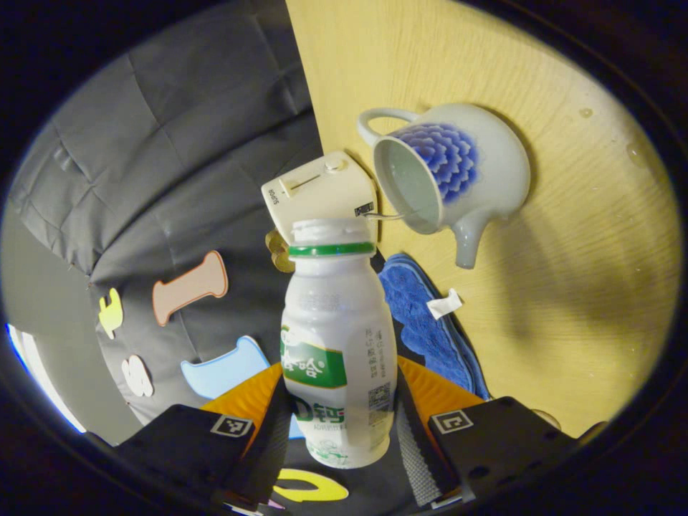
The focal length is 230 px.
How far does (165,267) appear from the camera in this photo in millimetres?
599

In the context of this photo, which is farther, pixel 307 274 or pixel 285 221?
pixel 285 221

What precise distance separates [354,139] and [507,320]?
329 millimetres

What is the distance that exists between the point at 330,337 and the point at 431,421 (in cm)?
5.8

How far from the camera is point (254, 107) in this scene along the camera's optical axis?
1.342 ft

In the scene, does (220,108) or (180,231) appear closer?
(220,108)

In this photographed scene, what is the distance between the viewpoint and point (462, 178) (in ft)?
0.277

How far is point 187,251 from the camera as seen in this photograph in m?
0.607

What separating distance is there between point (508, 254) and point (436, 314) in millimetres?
161

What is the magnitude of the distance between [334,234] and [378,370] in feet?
0.234

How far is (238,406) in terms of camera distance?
0.075m

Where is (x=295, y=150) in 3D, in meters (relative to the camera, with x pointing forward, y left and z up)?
(0.624, 0.145, 0.375)

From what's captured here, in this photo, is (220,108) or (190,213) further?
(190,213)

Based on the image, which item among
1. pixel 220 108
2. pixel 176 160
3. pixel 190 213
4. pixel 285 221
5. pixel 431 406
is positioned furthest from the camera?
pixel 190 213

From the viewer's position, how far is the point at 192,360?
0.485 meters

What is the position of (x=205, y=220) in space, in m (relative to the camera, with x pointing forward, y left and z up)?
(0.629, 0.441, 0.140)

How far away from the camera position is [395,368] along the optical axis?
10.1cm

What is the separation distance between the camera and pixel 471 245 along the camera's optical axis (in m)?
0.103

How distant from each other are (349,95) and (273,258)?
0.335 meters

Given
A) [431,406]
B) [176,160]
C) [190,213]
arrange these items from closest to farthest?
[431,406] → [176,160] → [190,213]

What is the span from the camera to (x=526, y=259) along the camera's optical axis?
130 millimetres

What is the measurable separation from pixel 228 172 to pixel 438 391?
0.748 m

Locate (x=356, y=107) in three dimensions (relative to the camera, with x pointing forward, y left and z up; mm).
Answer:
(226, -18, 210)
